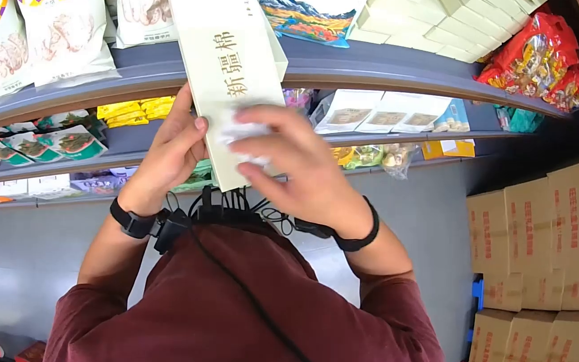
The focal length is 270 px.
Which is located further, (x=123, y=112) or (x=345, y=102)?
(x=345, y=102)

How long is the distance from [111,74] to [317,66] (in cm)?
37.3

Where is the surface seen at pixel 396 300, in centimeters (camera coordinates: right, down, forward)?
(14.7, 15.5, 31.9)

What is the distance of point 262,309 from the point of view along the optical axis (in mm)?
244

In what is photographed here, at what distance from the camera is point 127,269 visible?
0.32 m

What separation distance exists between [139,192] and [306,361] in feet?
0.85

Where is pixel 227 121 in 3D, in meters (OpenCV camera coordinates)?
(-0.058, -0.056, 0.250)

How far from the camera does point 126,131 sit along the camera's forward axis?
0.76 m

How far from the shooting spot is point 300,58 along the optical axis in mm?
478

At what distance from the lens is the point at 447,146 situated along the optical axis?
162.4cm

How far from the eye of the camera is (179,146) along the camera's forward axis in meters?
0.27

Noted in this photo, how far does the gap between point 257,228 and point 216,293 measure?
0.919 ft

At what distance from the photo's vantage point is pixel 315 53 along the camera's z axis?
48.7 cm

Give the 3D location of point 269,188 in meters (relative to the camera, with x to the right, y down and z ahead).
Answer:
(-0.019, 0.007, 0.258)

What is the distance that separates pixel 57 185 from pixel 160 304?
1.10 m

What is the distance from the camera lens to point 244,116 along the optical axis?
23.8 centimetres

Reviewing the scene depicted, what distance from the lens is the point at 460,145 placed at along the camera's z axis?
1643 mm

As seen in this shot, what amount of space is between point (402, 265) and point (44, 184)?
1.34m

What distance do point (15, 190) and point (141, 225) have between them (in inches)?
45.08
